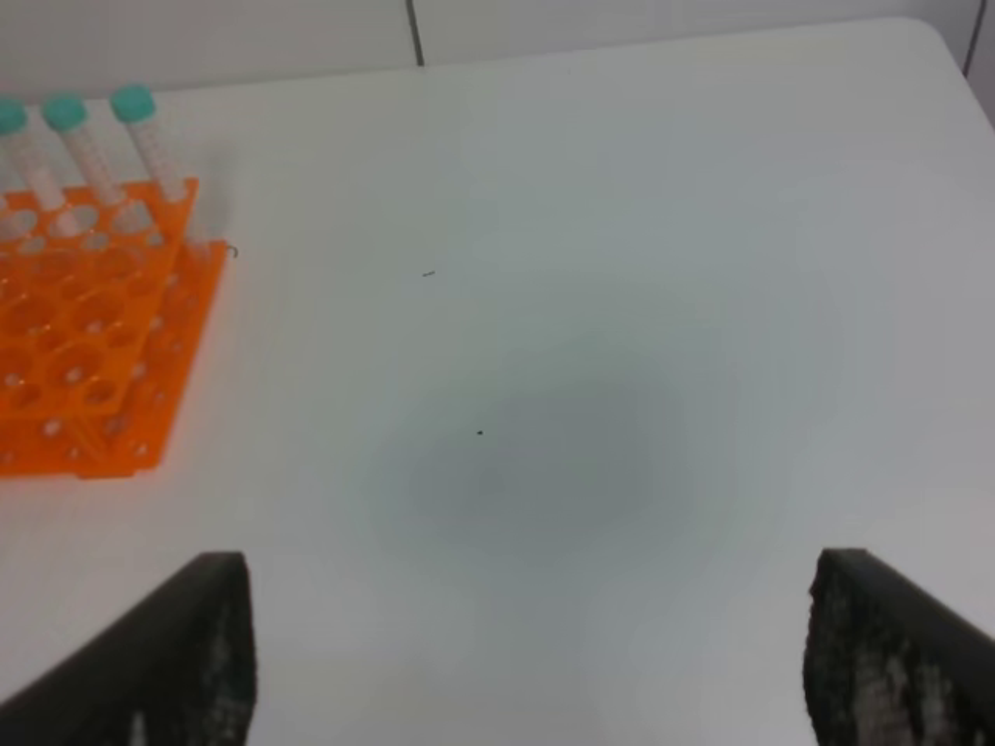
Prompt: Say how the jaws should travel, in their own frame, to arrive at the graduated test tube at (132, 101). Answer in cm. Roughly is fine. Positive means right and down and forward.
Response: [-18, -1, 40]

